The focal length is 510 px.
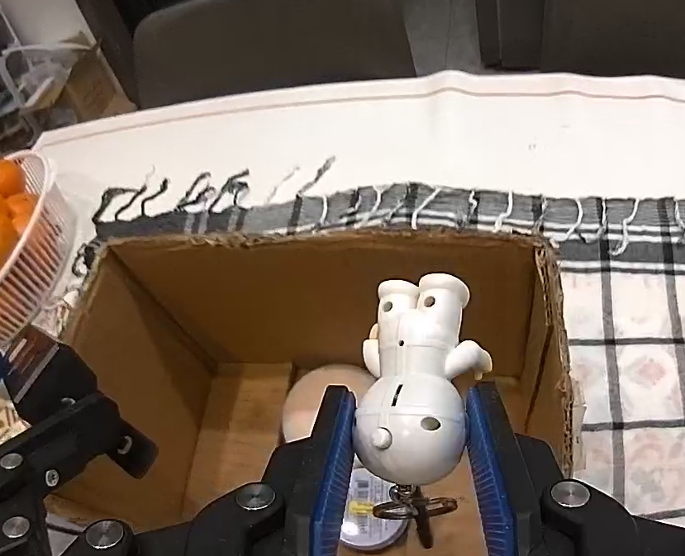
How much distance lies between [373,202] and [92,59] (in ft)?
5.02

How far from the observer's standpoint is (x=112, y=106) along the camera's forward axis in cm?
162.8

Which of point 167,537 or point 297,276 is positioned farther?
point 297,276

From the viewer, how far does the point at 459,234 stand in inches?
8.13

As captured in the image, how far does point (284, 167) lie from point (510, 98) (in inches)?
9.28

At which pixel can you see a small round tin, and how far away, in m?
(367, 531), 0.265 m

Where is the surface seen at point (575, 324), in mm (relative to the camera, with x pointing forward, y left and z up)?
(324, -160, -33)

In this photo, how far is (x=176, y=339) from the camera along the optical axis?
32.3 centimetres

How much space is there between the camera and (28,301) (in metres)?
0.45

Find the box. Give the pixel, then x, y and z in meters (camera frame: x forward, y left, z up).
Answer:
[319,278], at (0.246, 0.011, 0.000)

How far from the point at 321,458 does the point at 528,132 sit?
0.42 meters

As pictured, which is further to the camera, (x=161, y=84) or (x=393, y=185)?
(x=161, y=84)

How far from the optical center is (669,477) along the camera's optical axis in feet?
0.81

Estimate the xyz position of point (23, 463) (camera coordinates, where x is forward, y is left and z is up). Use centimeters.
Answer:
(11.1, 8.7, -4.9)

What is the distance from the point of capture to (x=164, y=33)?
57.1cm

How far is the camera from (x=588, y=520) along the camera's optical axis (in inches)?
2.60

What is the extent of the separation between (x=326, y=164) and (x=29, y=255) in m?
0.31

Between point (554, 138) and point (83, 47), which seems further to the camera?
point (83, 47)

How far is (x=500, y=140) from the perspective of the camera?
1.448 ft
